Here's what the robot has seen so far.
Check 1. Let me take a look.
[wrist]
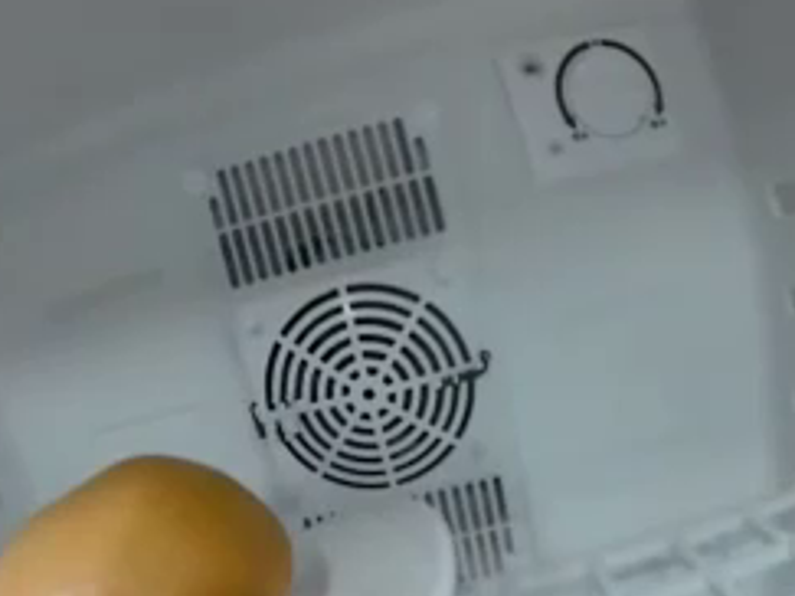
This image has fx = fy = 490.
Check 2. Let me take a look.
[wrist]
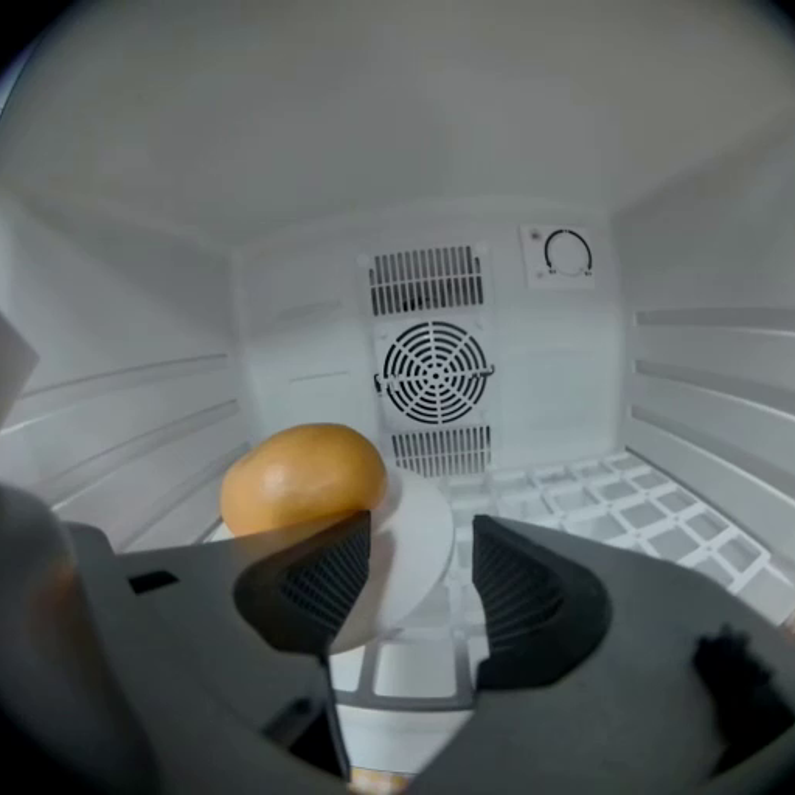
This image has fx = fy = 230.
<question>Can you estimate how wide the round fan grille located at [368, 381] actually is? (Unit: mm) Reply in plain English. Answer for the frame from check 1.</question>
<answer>The round fan grille located at [368, 381] has a width of 82 mm.</answer>
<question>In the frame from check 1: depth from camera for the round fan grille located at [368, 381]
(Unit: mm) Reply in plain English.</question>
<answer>The camera is separated from the round fan grille located at [368, 381] by 185 mm.</answer>
